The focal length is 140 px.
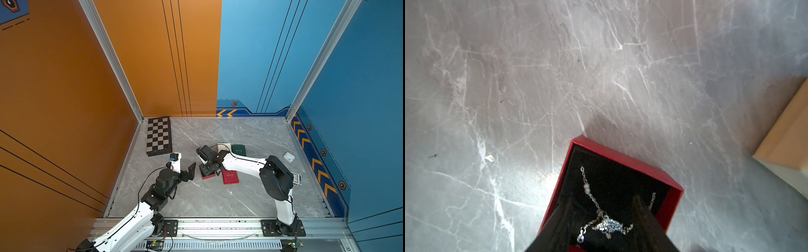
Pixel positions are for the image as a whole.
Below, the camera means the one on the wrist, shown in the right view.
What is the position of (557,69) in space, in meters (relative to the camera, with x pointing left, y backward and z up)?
(0.040, -0.127, 0.045)

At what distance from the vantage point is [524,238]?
0.132 metres

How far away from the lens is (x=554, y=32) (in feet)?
0.416

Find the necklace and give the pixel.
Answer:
[607,225]

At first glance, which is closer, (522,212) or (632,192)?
(632,192)

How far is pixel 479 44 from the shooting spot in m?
0.129

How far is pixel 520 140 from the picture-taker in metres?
0.130

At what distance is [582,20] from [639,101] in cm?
8.4

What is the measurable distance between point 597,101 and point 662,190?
0.085 meters

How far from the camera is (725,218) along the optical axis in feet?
0.409

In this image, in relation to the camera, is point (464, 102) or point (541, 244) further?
point (464, 102)

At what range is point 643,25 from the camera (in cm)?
12.4

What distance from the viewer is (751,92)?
0.122 meters

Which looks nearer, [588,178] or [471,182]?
[588,178]

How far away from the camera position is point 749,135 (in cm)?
12.3

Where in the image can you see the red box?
(623, 159)

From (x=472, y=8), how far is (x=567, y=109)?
0.123 m

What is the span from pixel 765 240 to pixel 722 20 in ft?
0.599

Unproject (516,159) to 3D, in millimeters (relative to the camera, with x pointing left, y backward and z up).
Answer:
(79, -130, -31)
